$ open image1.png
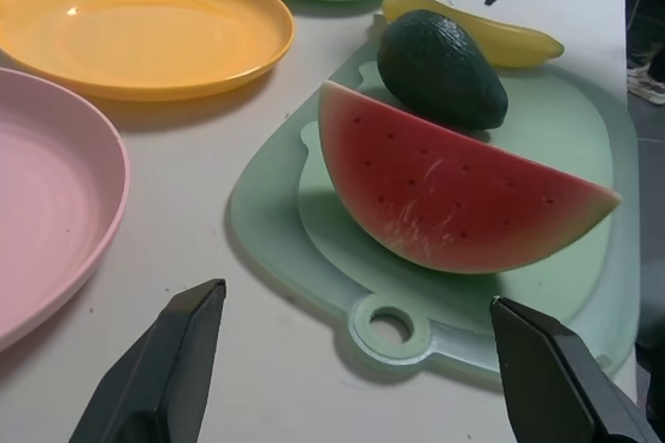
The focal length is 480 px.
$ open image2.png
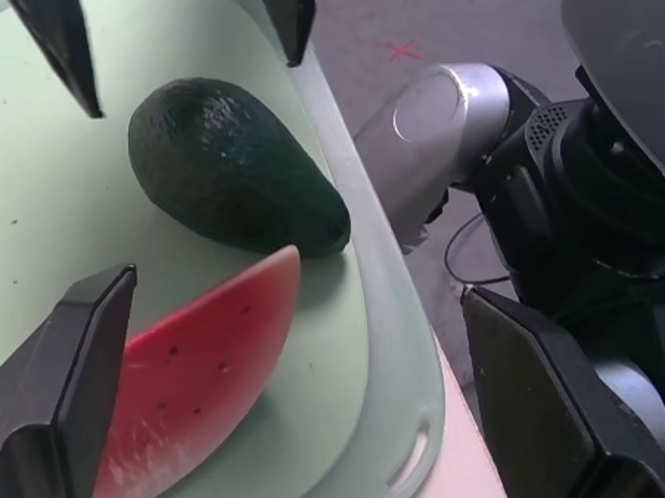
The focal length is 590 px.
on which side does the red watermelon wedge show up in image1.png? right
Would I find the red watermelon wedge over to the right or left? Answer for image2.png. left
